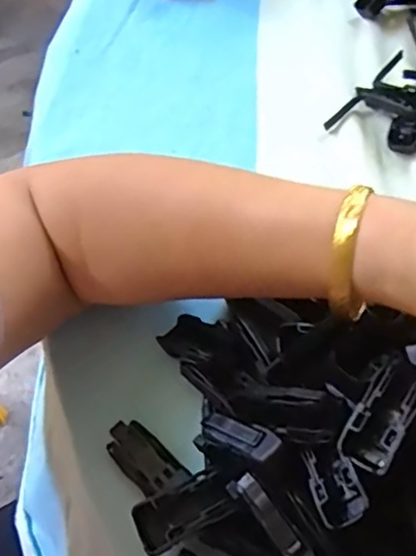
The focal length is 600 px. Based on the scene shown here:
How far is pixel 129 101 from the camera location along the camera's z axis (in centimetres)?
41.6

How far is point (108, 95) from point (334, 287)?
262mm

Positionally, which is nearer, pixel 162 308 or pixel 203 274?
pixel 203 274

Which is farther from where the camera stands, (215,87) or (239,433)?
(215,87)

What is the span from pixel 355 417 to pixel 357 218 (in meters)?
0.077

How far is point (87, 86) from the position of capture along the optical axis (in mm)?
431

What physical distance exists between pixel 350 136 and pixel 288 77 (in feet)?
0.240

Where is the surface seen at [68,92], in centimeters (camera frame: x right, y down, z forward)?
(-10.1, -13.4, 42.8)

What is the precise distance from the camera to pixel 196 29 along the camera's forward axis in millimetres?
469

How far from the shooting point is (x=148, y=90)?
0.427 m

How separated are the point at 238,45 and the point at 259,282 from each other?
0.882 feet

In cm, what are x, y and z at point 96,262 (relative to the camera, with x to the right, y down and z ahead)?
(-5.0, -0.7, 27.5)

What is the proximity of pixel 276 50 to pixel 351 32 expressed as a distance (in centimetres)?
6.7

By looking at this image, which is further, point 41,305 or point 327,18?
point 327,18

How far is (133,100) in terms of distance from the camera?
41.7cm

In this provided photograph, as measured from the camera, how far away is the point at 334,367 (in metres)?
0.255

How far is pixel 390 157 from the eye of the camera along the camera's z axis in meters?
0.392

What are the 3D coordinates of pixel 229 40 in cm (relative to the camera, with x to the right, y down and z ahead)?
(1.7, -18.7, 45.8)

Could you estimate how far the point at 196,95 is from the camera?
1.411ft

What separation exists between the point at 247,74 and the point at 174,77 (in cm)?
5.4

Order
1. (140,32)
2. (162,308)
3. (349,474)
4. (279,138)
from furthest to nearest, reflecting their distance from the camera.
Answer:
(140,32) → (279,138) → (162,308) → (349,474)

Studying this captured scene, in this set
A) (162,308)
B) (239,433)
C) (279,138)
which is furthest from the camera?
(279,138)

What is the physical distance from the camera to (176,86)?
43.1 centimetres
